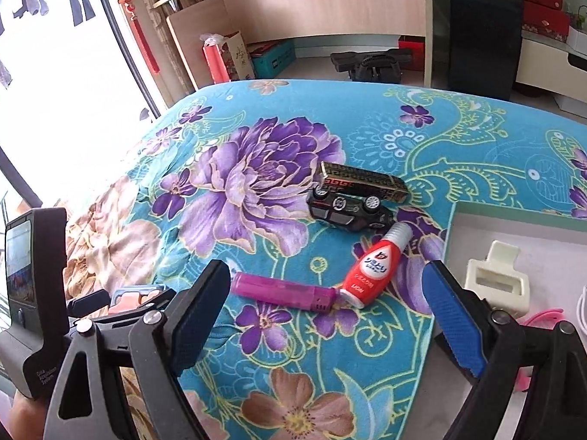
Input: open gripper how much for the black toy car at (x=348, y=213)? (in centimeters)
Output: 2.5 cm
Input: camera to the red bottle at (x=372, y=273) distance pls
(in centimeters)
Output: 17.6 cm
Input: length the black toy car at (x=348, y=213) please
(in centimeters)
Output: 6.9 cm
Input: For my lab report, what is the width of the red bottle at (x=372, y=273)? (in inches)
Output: 1.0 in
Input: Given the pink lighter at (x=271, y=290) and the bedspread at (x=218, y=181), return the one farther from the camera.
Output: the bedspread
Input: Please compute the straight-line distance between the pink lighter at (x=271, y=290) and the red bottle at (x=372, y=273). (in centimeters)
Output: 7.5 cm
